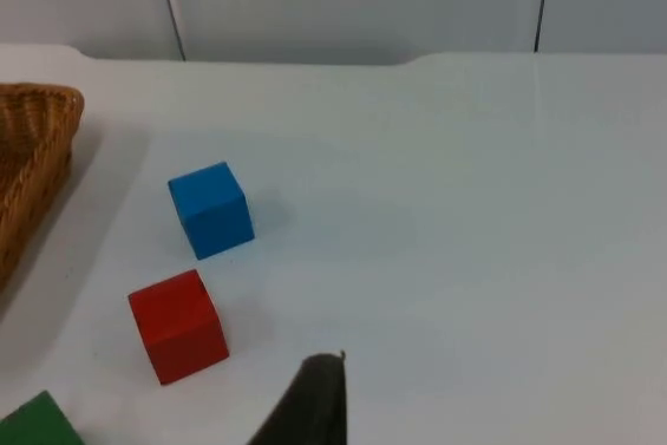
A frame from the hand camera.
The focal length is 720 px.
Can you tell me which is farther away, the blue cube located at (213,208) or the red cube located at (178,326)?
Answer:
The blue cube
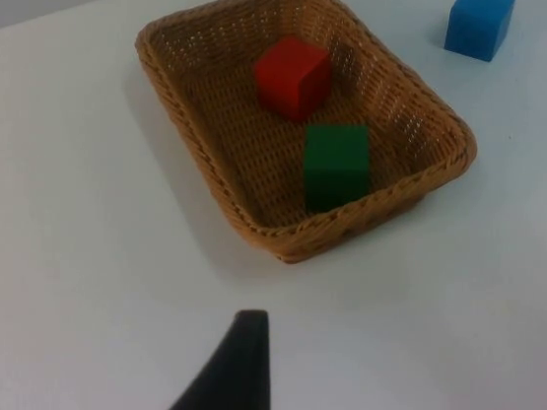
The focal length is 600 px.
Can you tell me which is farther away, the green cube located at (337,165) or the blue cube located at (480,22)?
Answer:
The blue cube
